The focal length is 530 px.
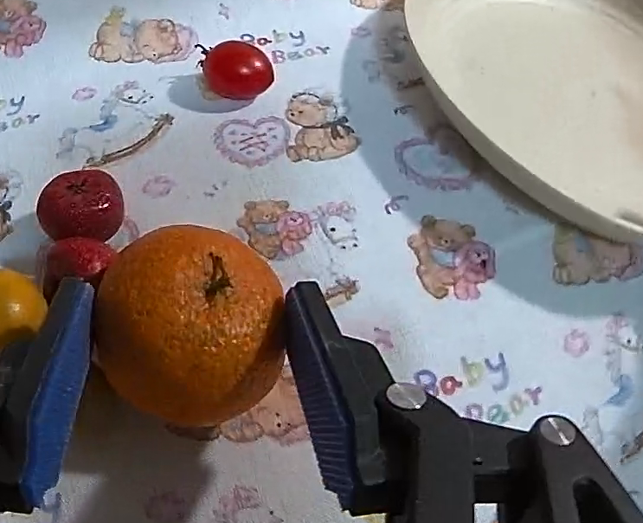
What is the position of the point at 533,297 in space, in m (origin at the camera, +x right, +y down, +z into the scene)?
(0.071, 0.014, 0.169)

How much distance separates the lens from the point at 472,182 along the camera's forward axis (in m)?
0.192

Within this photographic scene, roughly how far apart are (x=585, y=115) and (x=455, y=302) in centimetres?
11.4

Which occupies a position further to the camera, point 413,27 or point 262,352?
point 413,27

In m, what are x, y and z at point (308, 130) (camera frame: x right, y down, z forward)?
(-0.004, -0.050, 0.199)

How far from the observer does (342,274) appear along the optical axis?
0.548ft

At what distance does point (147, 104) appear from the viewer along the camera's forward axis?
0.199 m

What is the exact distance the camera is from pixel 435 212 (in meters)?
0.183

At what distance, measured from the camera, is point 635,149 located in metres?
0.205

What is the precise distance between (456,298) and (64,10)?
0.191 meters

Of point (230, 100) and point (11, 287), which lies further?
point (230, 100)

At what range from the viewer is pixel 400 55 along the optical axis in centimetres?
22.9

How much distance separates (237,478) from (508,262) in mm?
109

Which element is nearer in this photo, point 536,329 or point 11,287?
point 11,287

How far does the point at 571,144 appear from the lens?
0.201 m

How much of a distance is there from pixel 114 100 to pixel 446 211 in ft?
0.452

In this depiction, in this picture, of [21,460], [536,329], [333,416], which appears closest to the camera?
[21,460]

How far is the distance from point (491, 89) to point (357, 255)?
0.102 metres

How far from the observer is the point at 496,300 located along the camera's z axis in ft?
0.549

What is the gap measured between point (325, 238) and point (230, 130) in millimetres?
59

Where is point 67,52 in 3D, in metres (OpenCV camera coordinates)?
(-0.110, -0.091, 0.200)

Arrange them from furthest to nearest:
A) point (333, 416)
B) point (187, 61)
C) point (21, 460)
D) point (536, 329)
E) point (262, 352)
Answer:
1. point (187, 61)
2. point (536, 329)
3. point (262, 352)
4. point (333, 416)
5. point (21, 460)

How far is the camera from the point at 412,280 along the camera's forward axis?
0.168 m
